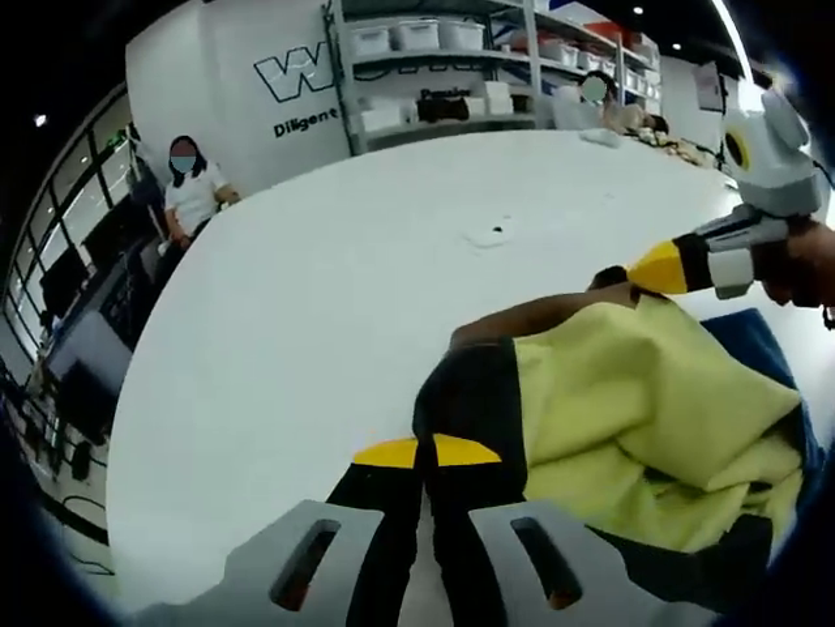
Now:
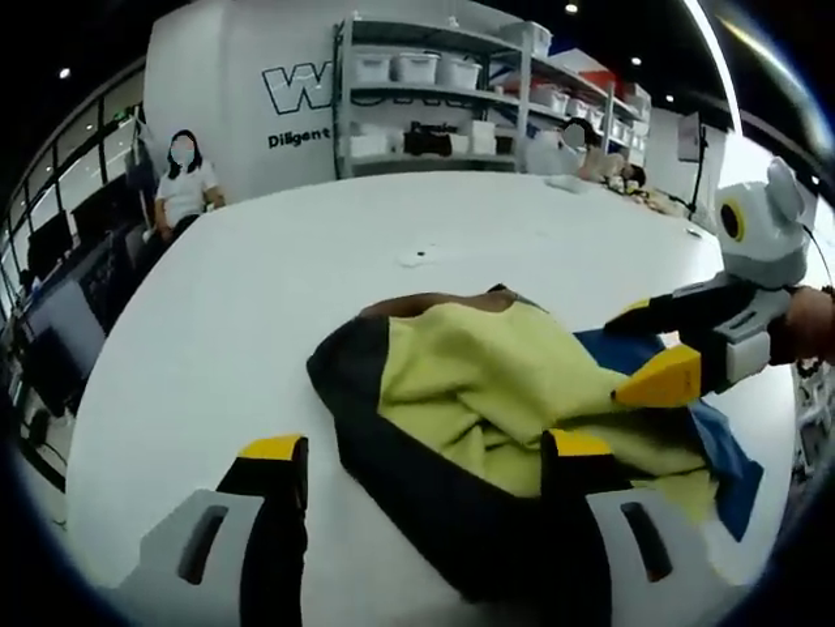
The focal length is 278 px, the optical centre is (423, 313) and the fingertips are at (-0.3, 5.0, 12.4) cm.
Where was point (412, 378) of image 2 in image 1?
[562, 423]
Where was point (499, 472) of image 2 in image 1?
[674, 533]
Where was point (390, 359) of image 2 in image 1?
[529, 402]
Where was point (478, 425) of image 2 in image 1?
[644, 478]
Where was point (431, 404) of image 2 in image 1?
[582, 458]
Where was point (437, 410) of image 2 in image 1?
[591, 466]
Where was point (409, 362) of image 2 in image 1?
[554, 401]
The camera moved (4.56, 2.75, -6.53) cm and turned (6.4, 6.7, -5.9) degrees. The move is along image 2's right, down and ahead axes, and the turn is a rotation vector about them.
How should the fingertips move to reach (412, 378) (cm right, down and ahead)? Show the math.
In image 1: (562, 423)
Lens distortion: too large to triangulate
Depth by eye ~ 17.1 cm
Right of the camera = (x - centre x) * depth / focal length = (412 - 423) * 17.1 / 278 = -0.7 cm
Down from the camera = (y - centre y) * depth / focal length = (378 - 313) * 17.1 / 278 = 4.0 cm
Offset = (right, down, depth) - fingertips = (-0.7, 4.0, 17.1) - (-0.3, 5.0, 12.4) = (-0.4, -1.0, 4.7) cm
Between the fingers? no
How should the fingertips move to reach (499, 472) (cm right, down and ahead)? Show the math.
In image 1: (674, 533)
Lens distortion: too large to triangulate
Depth by eye ~ 13.2 cm
Right of the camera ~ 4.2 cm
Down from the camera ~ 8.8 cm
Offset = (right, down, depth) - fingertips = (4.2, 8.8, 13.2) - (-0.3, 5.0, 12.4) = (4.5, 3.8, 0.8) cm
Between the fingers? no
